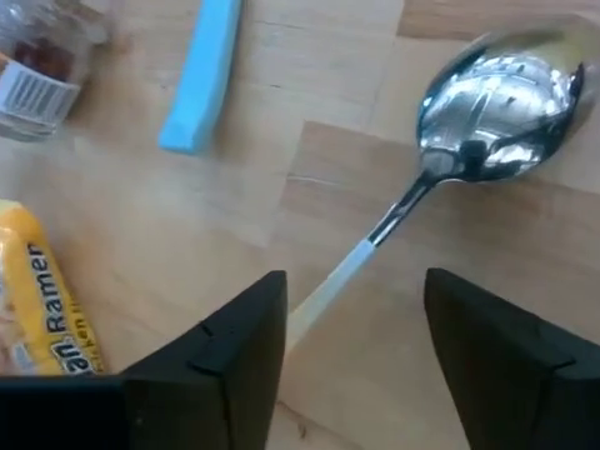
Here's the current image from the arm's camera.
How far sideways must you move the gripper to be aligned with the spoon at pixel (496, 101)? 3.0 cm right.
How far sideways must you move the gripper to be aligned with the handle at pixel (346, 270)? 0.5 cm left.
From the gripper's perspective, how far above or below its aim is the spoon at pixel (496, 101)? 4.8 cm up.
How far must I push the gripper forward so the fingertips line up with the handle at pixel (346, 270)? 1.0 cm.
